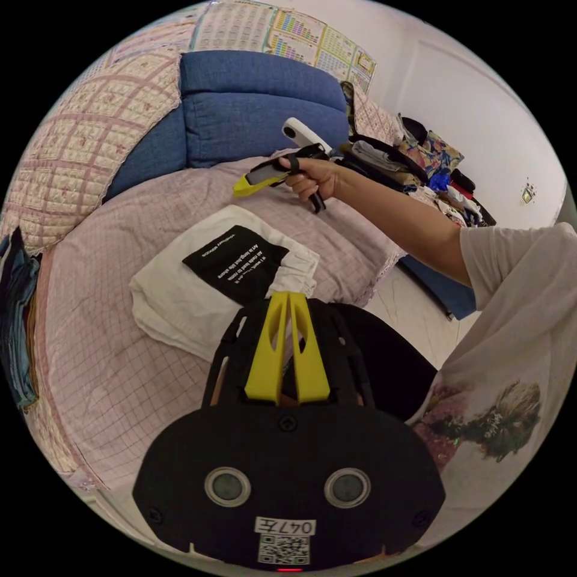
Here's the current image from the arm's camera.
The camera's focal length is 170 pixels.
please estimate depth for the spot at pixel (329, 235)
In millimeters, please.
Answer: 542 millimeters.
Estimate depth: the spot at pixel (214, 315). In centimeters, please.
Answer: 32.3 centimeters.
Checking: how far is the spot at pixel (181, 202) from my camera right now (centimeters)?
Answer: 51.0 centimeters.
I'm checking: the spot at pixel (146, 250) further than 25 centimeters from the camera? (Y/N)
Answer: Y.
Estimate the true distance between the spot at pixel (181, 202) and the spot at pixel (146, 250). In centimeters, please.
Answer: 26.1 centimeters.
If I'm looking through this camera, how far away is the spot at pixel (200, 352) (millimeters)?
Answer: 284 millimeters.
